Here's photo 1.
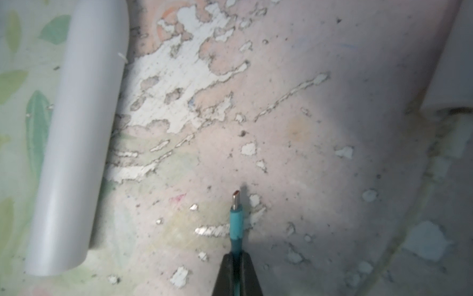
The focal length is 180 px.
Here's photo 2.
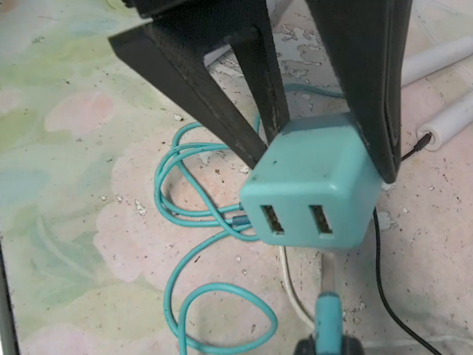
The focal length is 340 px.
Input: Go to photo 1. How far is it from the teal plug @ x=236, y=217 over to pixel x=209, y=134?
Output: roughly 4.3 cm
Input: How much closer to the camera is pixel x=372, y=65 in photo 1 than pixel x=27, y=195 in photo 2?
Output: 16.1 cm
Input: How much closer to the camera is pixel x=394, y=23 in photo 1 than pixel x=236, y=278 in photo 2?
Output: 14.1 cm
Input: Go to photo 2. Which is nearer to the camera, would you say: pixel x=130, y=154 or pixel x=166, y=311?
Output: pixel x=166, y=311
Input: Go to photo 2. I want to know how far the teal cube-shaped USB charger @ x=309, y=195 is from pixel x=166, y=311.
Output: roughly 14.7 cm
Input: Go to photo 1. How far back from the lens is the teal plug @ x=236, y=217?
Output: roughly 8.9 cm
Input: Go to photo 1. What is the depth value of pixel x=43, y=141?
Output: roughly 11.0 cm
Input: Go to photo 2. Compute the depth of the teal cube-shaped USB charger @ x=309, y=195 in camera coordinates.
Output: roughly 10.5 cm
